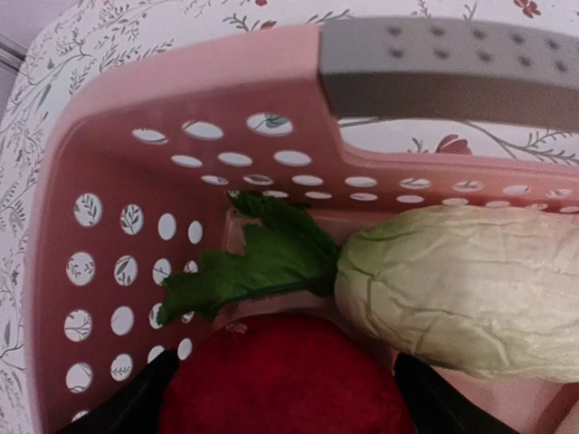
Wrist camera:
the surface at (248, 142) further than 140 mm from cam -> nope
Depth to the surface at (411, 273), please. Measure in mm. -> roughly 66 mm
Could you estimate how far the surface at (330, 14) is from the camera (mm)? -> roughly 137 mm
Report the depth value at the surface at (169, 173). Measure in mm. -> roughly 80 mm
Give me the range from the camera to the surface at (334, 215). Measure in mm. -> roughly 105 mm
